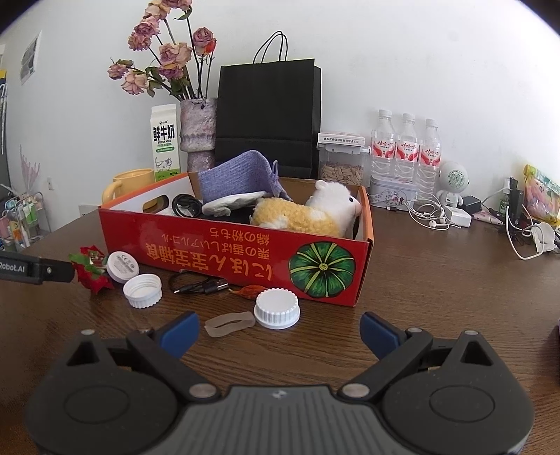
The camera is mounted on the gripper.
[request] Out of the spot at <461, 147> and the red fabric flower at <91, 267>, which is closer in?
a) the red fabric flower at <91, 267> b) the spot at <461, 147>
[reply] a) the red fabric flower at <91, 267>
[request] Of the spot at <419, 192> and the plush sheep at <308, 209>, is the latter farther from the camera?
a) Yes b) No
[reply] b) No
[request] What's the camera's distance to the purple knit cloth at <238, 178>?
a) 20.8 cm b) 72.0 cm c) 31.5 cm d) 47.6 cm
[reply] c) 31.5 cm
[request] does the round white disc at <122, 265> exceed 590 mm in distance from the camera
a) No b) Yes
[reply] a) No
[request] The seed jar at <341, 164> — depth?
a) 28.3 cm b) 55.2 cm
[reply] b) 55.2 cm
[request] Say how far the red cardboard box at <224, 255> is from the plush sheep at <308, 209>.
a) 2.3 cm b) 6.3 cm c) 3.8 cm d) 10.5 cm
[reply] d) 10.5 cm
